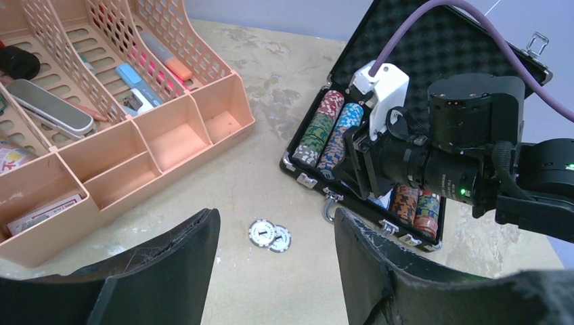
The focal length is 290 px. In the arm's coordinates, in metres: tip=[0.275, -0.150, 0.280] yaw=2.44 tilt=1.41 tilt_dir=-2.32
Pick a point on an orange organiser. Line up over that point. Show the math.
Orange organiser: pixel (110, 158)
Going straight down, the gripper lands at: (214, 293)
Gap right in the image ≈ -0.153 m
Gap up in the image ≈ 0.141 m
Image right, in the arm's axes = (cos(yaw), sin(yaw)) = (cos(2.44), sin(2.44)) = (-0.764, 0.645)
Image up, in the arm's axes = (-sin(yaw), cos(yaw)) = (-0.645, -0.764)
Move = gap right × image right + gap up × image up = -0.153 × (-0.764, 0.645) + 0.141 × (-0.645, -0.764) = (0.026, -0.206) m
New position = tip + move = (0.275, -0.150) + (0.026, -0.206) = (0.301, -0.356) m
Length of the move = √(0.026² + (-0.206)²) = 0.208 m
Lined up to begin with (within 0.02 m)? 0.208 ≥ 0.02, so no
